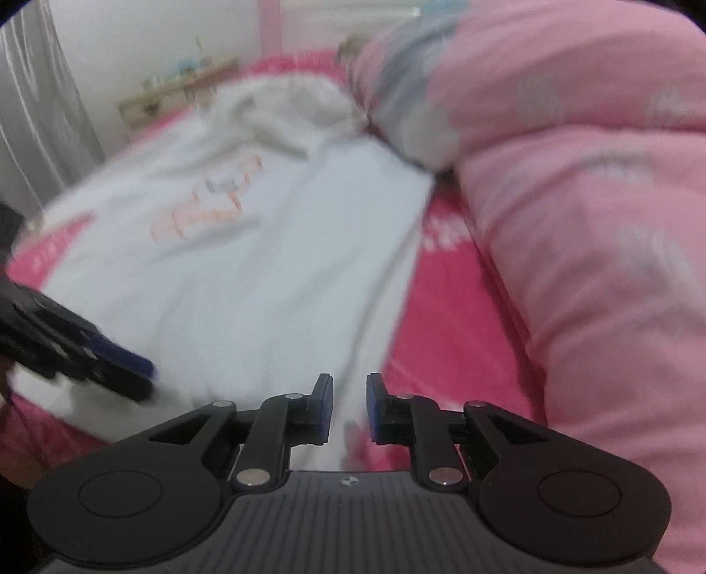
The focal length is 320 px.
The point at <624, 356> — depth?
Roughly 11.2 cm.
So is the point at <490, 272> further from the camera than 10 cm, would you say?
yes
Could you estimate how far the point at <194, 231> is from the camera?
Estimated at 36.8 cm.
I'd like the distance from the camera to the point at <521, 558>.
Close to 3.4 cm.
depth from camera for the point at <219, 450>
Maybe 6.6 cm.
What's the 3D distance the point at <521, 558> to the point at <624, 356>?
Around 12.9 cm, point to point.
